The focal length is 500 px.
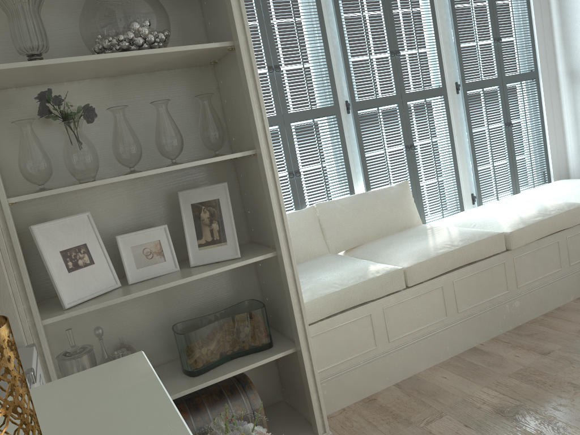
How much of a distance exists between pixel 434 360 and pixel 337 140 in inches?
61.0

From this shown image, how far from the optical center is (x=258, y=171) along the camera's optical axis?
2017mm

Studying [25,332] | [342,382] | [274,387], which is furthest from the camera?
[342,382]

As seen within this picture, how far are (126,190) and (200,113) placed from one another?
1.42ft

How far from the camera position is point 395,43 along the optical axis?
3.55 m

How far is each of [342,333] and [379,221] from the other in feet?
3.36

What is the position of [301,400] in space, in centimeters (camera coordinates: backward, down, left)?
(-220, 80, -5)

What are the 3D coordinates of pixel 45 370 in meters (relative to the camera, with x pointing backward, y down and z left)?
(-1.61, 0.49, 0.78)

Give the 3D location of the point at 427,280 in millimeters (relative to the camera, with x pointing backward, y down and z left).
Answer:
(-2847, 355, -779)

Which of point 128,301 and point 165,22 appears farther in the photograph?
point 128,301

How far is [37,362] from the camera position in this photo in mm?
1419

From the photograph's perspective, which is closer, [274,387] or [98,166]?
[98,166]

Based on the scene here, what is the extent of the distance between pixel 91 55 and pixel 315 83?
194cm

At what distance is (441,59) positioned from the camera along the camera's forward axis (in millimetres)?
3738

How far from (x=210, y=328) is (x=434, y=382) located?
1.36 metres

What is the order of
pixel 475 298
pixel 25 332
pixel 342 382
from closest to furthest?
pixel 25 332 → pixel 342 382 → pixel 475 298

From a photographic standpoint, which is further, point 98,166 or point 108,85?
point 108,85

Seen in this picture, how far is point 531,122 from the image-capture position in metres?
4.30

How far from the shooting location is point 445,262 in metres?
2.86

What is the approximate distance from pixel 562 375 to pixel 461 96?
226 cm

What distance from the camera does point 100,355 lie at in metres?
2.04

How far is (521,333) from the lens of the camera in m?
3.05

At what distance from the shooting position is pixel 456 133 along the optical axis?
3911mm
